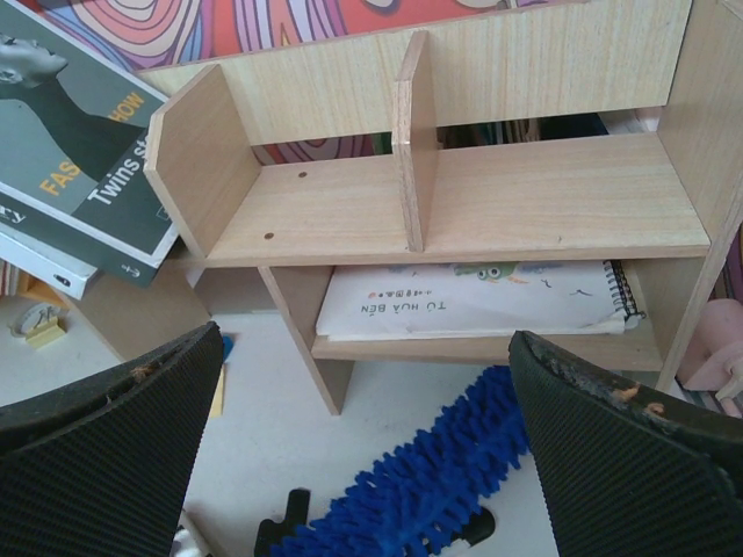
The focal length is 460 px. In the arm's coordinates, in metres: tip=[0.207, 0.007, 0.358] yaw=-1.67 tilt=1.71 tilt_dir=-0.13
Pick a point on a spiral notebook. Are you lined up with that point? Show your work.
Spiral notebook: pixel (470, 301)
Where the gripper would land if it went straight down: (412, 483)
Error right in the image: about 0.054 m
Error up in the image: about 0.215 m
Image right, in the arm's axes = (cos(yaw), sin(yaw)) = (cos(-1.67), sin(-1.67)) = (-0.099, -0.995)
Image up, in the arm's axes = (-sin(yaw), cos(yaw)) = (0.995, -0.099)
Move = error right * image right + error up * image up = 0.054 * (-0.099, -0.995) + 0.215 * (0.995, -0.099) = (0.209, -0.075) m
Goal = tip + move = (0.207, 0.007) + (0.209, -0.075) = (0.416, -0.068) m
Length of the move = sqrt(0.209^2 + (-0.075)^2) = 0.222 m
Lined up (within 0.02 m)? 0.222 >= 0.02, so no
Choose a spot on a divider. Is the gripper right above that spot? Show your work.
Divider: pixel (413, 113)
Where the gripper would land if it went straight down: (412, 483)
Error right in the image: about 0.026 m
Error up in the image: about 0.189 m
Image right, in the arm's axes = (cos(yaw), sin(yaw)) = (cos(-1.67), sin(-1.67)) = (-0.099, -0.995)
Image up, in the arm's axes = (-sin(yaw), cos(yaw)) = (0.995, -0.099)
Move = error right * image right + error up * image up = 0.026 * (-0.099, -0.995) + 0.189 * (0.995, -0.099) = (0.185, -0.045) m
Goal = tip + move = (0.207, 0.007) + (0.185, -0.045) = (0.392, -0.038) m
Length of the move = sqrt(0.185^2 + (-0.045)^2) = 0.190 m
Lined up (within 0.02 m)? 0.190 >= 0.02, so no
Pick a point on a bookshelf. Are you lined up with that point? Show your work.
Bookshelf: pixel (648, 200)
Where the gripper would land if it went straight down: (412, 483)
Error right in the image: about 0.182 m
Error up in the image: about 0.185 m
Image right, in the arm's axes = (cos(yaw), sin(yaw)) = (cos(-1.67), sin(-1.67)) = (-0.099, -0.995)
Image up, in the arm's axes = (-sin(yaw), cos(yaw)) = (0.995, -0.099)
Move = error right * image right + error up * image up = 0.182 * (-0.099, -0.995) + 0.185 * (0.995, -0.099) = (0.166, -0.199) m
Goal = tip + move = (0.207, 0.007) + (0.166, -0.199) = (0.373, -0.192) m
Length of the move = sqrt(0.166^2 + (-0.199)^2) = 0.259 m
Lined up (within 0.02 m)? 0.259 >= 0.02, so no
